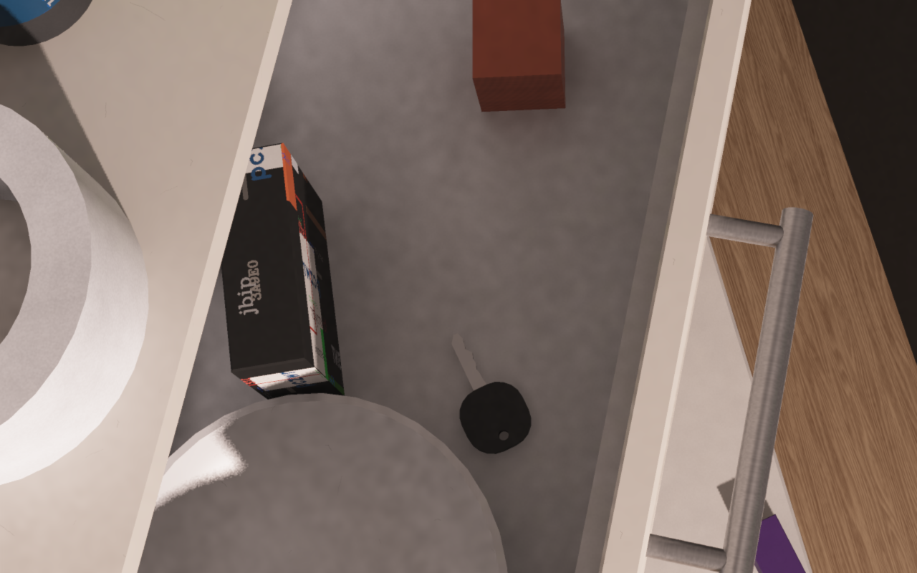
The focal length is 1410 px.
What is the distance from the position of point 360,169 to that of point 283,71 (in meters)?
0.057

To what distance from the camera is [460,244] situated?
57.5 centimetres

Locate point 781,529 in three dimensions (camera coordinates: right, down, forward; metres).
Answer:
(0.182, 0.137, 0.798)

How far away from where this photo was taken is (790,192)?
1.842 metres

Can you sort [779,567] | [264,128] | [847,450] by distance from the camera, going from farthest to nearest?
[847,450] > [779,567] > [264,128]

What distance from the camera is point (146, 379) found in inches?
17.01

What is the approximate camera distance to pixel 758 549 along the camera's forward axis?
797mm

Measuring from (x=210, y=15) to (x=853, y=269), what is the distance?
57.72 inches

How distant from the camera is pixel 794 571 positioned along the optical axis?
79.2 cm

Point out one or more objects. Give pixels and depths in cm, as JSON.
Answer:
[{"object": "key", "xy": [491, 408], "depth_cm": 55.2}, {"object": "cube", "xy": [518, 54], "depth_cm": 55.6}]

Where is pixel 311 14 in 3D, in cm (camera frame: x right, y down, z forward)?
(-6.4, -11.7, 61.1)

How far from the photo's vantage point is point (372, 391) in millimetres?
564

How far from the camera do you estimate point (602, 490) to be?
44.4 centimetres

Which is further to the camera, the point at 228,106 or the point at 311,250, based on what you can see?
the point at 311,250

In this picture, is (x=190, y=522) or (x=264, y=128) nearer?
(x=190, y=522)

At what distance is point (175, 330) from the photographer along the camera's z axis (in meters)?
0.435

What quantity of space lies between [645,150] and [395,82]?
0.359 ft

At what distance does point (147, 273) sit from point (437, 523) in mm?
160
